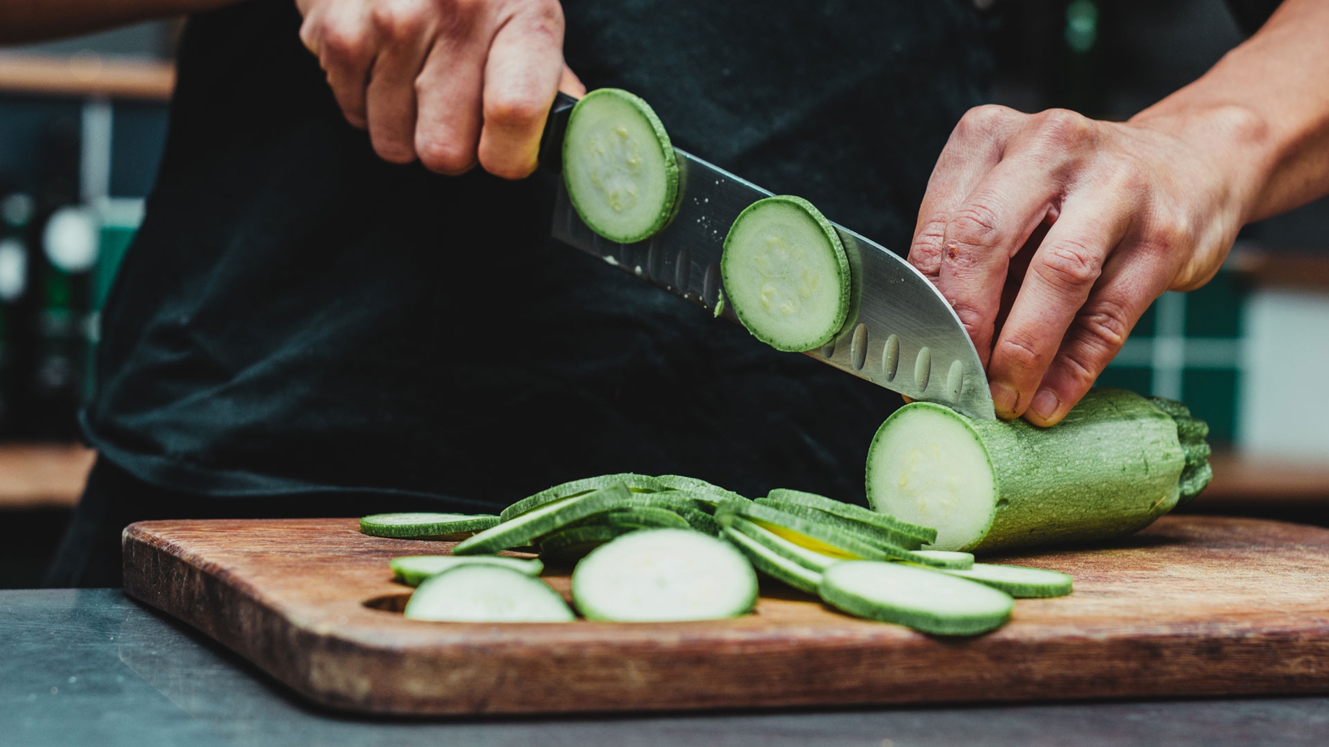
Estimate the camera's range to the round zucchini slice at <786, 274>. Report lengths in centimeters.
Depth: 62.9 cm.
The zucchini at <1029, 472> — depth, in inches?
24.8 in from the camera.
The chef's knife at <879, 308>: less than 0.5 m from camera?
No.
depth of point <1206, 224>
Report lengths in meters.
Somewhere near 0.640 m.
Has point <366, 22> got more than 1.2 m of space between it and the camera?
No.
